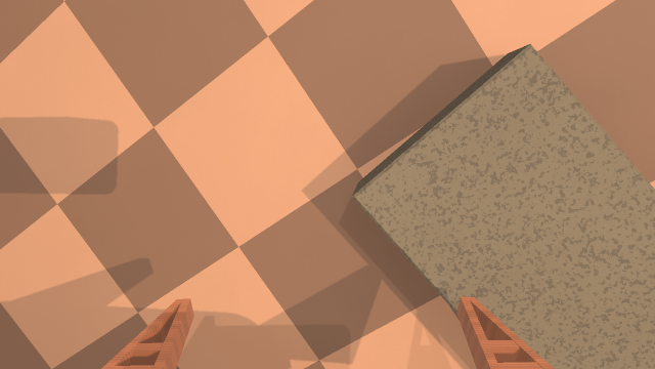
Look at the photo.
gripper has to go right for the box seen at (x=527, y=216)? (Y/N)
Y

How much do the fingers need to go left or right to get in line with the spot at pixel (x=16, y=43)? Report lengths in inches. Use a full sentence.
The arm's lateral step to align the jaws with the spot at pixel (x=16, y=43) is 4.4 inches to the left.

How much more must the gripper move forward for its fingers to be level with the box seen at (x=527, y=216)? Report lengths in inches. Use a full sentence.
The remaining forward travel before the fingers are even with the box seen at (x=527, y=216) is 0.4 inches.

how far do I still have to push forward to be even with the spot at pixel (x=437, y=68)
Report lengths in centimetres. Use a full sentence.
Looking down the gripper's axis, the fingertips are behind the spot at pixel (x=437, y=68) by 4.8 centimetres.

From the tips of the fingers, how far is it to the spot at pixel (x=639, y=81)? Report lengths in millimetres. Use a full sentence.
The gap between the jaw tips and the spot at pixel (x=639, y=81) is about 111 millimetres.

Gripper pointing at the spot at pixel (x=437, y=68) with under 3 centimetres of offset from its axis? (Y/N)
N

